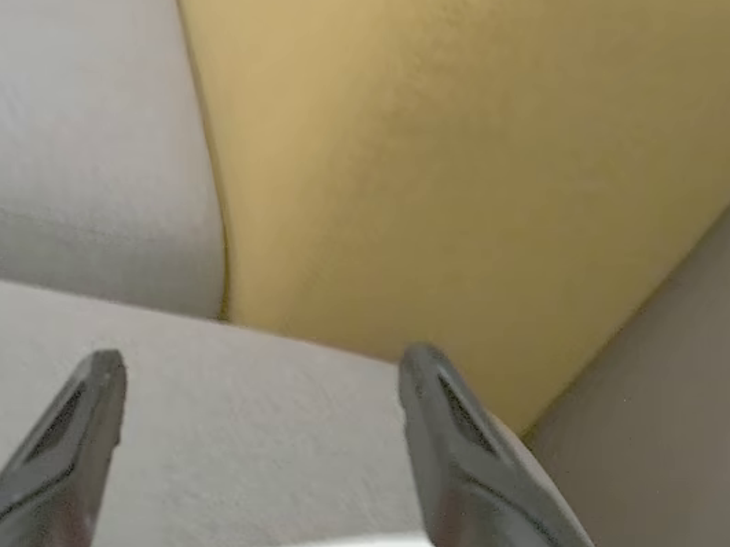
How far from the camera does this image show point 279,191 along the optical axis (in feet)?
1.69

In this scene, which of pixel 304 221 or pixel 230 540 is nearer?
pixel 230 540

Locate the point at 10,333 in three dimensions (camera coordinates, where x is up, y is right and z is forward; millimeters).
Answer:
(-29, -172, 307)

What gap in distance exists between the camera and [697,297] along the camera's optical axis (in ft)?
1.90

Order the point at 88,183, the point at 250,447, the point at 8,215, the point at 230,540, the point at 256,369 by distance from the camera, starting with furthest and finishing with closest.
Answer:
the point at 88,183, the point at 8,215, the point at 256,369, the point at 250,447, the point at 230,540

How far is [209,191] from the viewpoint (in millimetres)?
592

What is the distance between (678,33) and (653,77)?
2.7cm

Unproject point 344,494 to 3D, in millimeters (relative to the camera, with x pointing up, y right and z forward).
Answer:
(-105, -10, 321)

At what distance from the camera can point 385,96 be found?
43.7 cm

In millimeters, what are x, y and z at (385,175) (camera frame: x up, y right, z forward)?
(63, 12, 452)

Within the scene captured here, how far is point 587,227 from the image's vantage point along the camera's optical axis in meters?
0.50

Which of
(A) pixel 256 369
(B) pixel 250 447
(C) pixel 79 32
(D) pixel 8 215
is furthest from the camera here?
(C) pixel 79 32

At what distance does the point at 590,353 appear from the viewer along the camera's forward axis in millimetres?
596

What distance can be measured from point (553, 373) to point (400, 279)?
0.18 meters

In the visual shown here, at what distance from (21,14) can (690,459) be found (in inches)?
29.04

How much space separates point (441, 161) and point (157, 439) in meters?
0.25

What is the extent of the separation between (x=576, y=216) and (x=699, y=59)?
11.6 cm

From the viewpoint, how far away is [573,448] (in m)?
0.64

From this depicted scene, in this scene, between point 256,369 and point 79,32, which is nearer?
point 256,369

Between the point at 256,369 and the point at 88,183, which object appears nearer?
the point at 256,369

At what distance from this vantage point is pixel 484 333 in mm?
526

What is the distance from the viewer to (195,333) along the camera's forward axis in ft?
1.25

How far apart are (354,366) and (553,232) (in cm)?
17.1
